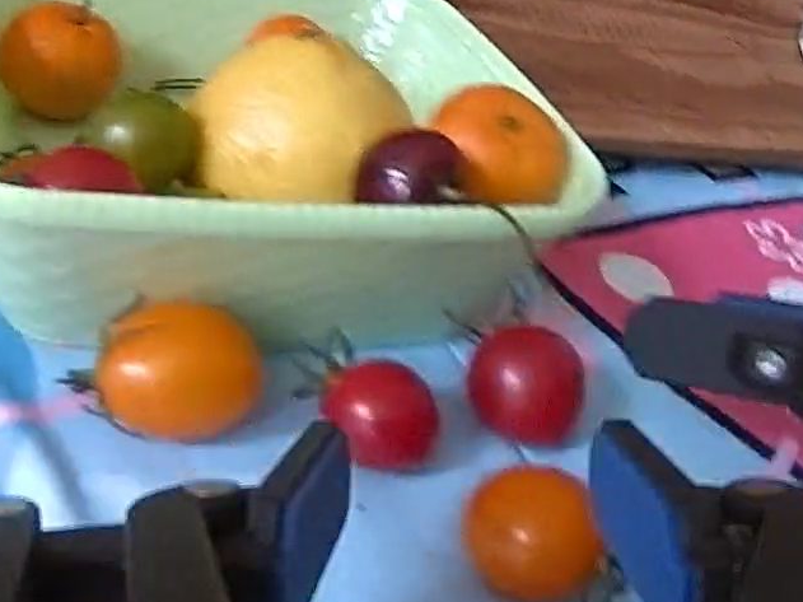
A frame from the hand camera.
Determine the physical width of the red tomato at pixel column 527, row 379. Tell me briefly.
Somewhere near 1.1 in.
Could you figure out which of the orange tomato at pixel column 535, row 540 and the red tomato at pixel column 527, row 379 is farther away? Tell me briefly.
Looks like the red tomato.
